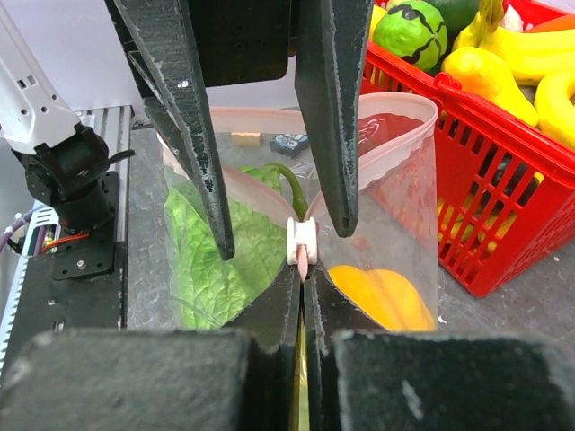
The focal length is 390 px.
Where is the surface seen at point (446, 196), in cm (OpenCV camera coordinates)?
(17.6, -2.1, 41.8)

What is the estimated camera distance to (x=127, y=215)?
0.569 meters

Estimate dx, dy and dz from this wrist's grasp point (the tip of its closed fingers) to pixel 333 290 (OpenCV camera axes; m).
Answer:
(0.006, 0.003, -0.046)

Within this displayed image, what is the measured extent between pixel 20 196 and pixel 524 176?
0.660 m

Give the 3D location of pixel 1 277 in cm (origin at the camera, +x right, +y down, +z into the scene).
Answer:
(-35.2, 7.7, 49.3)

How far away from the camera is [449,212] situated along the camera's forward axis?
0.429 metres

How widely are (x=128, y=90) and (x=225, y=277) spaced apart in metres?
0.684

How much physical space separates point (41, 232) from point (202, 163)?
0.533 meters

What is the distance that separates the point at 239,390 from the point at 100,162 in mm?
500

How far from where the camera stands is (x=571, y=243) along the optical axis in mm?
522

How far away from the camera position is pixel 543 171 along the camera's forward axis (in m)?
0.290

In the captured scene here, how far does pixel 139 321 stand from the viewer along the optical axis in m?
0.450

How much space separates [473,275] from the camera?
44.4 centimetres

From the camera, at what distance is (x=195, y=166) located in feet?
0.378

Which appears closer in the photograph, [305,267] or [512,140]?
[305,267]

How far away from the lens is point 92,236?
0.526 meters

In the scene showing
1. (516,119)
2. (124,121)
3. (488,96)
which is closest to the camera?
(516,119)

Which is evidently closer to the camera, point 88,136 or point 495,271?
point 495,271

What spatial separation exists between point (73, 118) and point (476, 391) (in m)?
0.499

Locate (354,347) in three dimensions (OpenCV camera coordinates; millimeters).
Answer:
(6, 11, 33)

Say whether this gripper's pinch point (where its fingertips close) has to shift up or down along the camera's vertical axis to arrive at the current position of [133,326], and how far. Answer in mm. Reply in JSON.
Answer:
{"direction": "down", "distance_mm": 108}

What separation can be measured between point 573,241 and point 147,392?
646mm

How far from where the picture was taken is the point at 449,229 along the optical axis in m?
0.438

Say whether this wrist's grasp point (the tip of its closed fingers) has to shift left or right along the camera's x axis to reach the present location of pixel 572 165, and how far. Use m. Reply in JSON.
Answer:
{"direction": "right", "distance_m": 0.201}

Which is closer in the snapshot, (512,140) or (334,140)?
(334,140)

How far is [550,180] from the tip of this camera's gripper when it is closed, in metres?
0.257

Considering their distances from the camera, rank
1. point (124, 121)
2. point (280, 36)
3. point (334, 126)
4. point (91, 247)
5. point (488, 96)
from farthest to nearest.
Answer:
point (124, 121) → point (91, 247) → point (488, 96) → point (280, 36) → point (334, 126)
